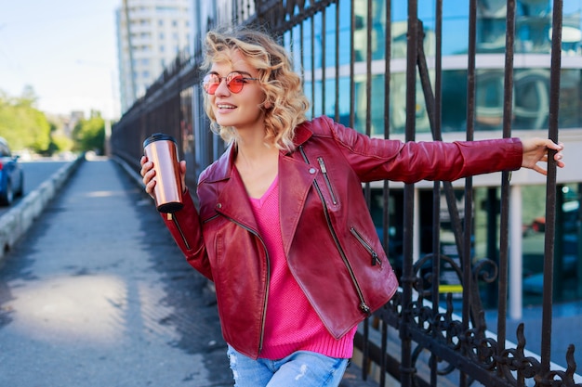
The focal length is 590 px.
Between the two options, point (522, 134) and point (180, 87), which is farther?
point (522, 134)

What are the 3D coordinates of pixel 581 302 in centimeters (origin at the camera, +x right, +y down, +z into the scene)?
(732, 274, 1485)

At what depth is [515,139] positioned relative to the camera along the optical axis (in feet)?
7.05

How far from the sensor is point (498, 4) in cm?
1461

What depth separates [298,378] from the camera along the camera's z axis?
6.56ft

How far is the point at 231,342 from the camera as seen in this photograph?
219cm

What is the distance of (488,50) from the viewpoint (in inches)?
598

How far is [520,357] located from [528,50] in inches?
562

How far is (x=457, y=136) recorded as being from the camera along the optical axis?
14.6 meters

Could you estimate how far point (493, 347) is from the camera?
248cm

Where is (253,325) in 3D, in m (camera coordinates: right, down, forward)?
(-0.13, 0.47, 2.11)

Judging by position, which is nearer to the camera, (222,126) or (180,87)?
(222,126)

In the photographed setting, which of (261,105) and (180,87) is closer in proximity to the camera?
(261,105)

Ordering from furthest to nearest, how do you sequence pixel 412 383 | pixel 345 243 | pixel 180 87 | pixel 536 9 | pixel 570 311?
pixel 536 9 > pixel 570 311 > pixel 180 87 > pixel 412 383 > pixel 345 243

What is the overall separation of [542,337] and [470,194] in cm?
74

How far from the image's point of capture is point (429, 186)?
50.3ft

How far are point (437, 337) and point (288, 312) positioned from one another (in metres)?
1.14

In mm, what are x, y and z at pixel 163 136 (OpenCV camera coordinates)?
(-465, -206, 2145)

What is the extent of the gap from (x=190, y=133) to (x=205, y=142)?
1.20m

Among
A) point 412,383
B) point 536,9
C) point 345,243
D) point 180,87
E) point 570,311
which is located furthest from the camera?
point 536,9

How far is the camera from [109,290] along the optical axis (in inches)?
241

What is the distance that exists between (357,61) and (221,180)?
1285 cm

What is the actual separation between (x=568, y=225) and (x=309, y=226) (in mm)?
16359
